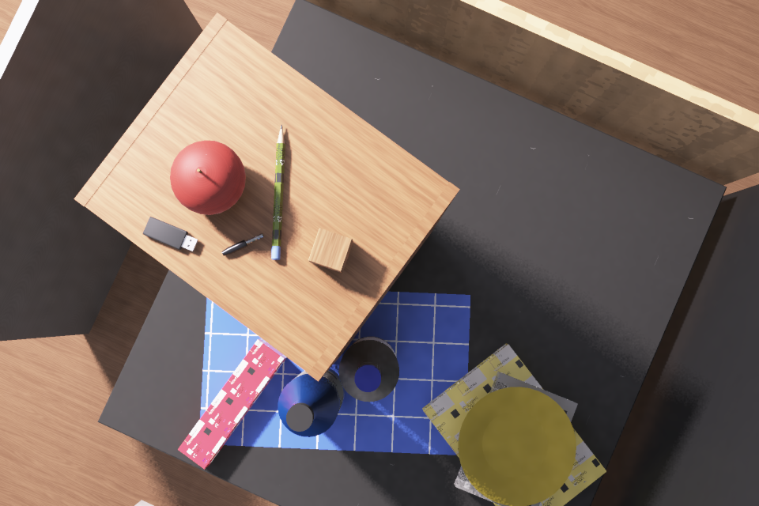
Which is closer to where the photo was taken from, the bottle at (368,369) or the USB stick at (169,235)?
the USB stick
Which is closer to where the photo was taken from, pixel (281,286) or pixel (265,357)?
pixel (281,286)
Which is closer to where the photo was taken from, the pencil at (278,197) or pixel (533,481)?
the pencil at (278,197)
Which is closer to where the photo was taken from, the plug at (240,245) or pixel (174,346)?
the plug at (240,245)
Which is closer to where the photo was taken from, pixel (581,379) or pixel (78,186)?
pixel (581,379)
